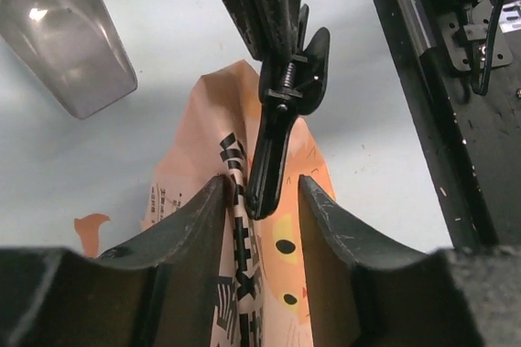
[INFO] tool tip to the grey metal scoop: 27.7 cm
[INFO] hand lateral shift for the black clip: 1.2 cm to the right
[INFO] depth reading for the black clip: 13.0 cm
